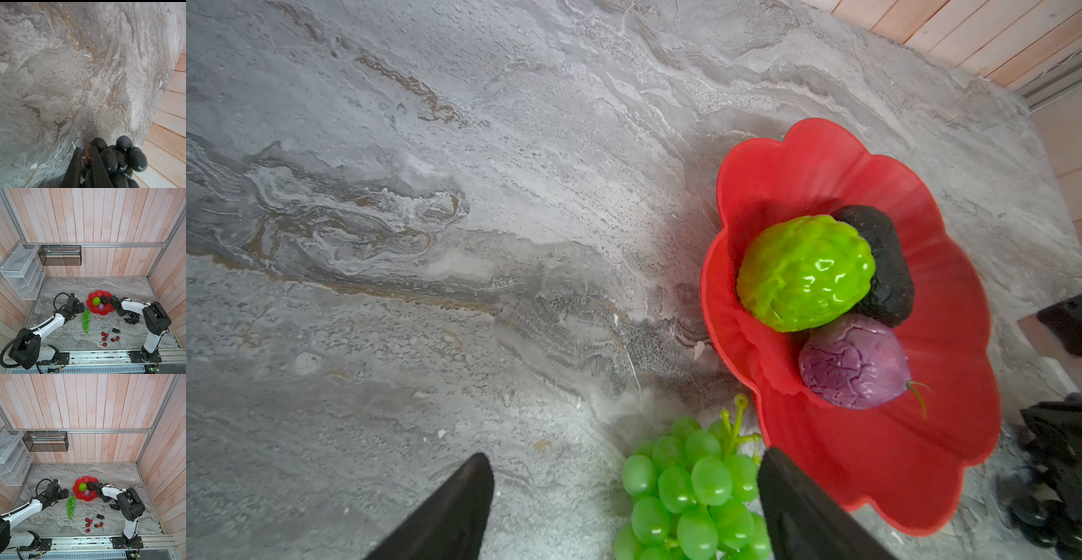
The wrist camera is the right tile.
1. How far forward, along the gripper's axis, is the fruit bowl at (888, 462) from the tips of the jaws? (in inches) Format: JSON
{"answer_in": 2.9}
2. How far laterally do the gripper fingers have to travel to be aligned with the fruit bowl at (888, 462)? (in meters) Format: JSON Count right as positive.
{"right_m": 0.177}
